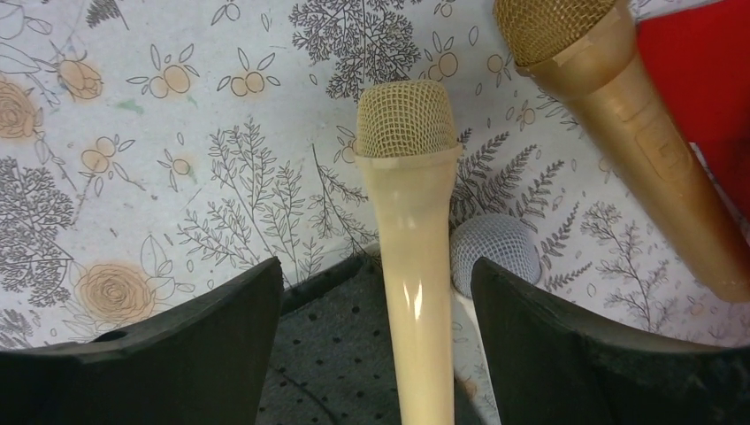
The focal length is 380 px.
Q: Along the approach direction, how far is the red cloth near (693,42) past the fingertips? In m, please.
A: 0.106
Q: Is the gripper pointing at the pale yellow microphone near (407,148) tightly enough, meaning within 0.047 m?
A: yes
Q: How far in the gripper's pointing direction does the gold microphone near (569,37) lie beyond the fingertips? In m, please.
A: 0.068
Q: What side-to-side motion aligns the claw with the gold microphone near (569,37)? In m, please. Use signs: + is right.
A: 0.075
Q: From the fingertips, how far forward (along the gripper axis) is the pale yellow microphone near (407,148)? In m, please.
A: 0.040
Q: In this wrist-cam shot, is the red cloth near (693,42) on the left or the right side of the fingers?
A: right
